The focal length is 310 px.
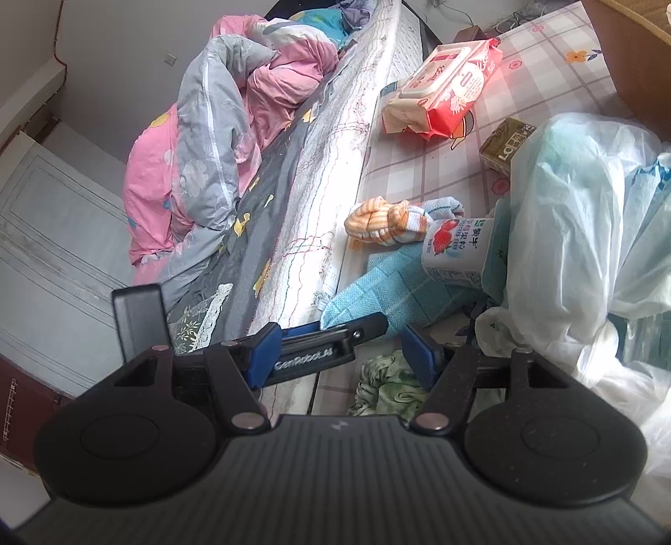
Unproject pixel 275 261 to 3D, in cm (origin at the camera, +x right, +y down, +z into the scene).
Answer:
(-8.4, 0.8, 40.6)

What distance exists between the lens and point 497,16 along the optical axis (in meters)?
1.216

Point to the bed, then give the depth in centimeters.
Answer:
(420, 176), 36.9 centimeters

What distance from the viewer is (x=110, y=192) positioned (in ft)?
7.252

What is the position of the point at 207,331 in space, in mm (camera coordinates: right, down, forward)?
(-231, 132, 505)

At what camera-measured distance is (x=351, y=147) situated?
0.467m

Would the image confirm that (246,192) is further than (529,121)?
Yes

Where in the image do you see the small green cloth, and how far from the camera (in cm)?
[388, 388], 21.7 cm

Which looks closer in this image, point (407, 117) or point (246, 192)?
point (407, 117)

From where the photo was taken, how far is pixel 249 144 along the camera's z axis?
88.1 cm

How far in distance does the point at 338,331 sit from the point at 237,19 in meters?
1.379

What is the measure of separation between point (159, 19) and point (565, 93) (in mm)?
2500

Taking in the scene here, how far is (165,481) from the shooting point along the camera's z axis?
36 millimetres

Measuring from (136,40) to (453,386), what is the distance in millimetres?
2825

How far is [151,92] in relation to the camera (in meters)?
2.092

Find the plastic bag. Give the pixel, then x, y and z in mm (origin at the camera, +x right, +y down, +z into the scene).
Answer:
(587, 235), at (93, -8, 91)

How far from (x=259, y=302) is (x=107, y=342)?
7.892 ft

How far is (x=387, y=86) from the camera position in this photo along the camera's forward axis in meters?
0.555

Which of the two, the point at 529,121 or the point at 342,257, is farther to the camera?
the point at 342,257

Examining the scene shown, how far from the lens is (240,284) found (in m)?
0.456
